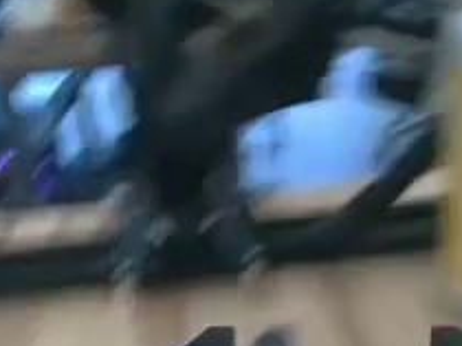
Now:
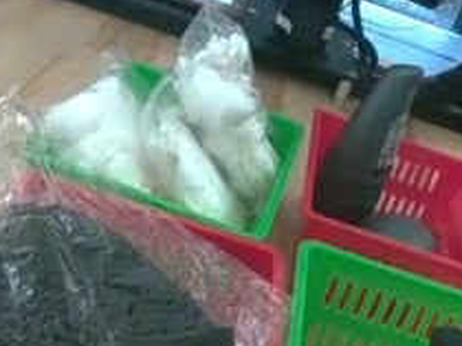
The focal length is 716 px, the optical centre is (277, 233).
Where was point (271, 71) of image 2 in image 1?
[165, 284]
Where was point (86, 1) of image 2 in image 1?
out of view
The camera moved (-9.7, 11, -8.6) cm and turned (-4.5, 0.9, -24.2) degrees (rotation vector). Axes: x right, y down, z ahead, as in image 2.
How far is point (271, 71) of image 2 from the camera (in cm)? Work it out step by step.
Same point in image 1: (165, 284)
Lens distortion: small
With the camera's turn undone = (165, 284) rotated by (4.5, -0.9, 24.2) degrees = (154, 177)
Shift in x = 154 - 271 = -117 px
Pixels from centre = 154 - 277 = -123 px
Depth = (focal length * move right - pixels from centre * move ahead) / shift = (716 * (-9.7) - (-123) * (-8.6)) / (-117) = (-6945.2 - 1057.8) / (-117) = -8003 / (-117) = 68.4 cm
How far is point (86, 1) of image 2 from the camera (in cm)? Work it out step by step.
Same point in image 1: out of view, so can't triangulate
Depth by eye ≈ 67.6 cm
